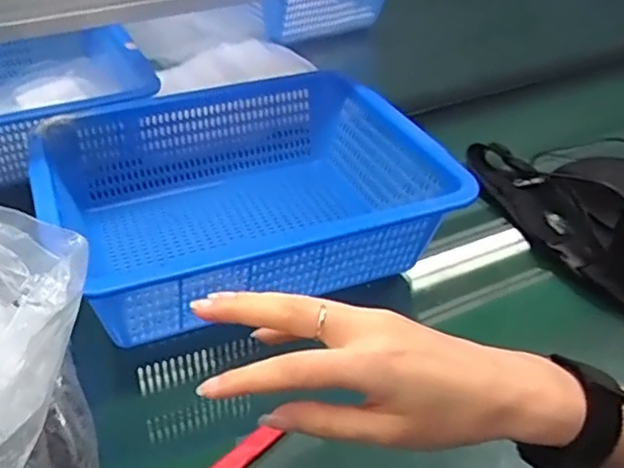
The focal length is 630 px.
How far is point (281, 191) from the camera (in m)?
0.61
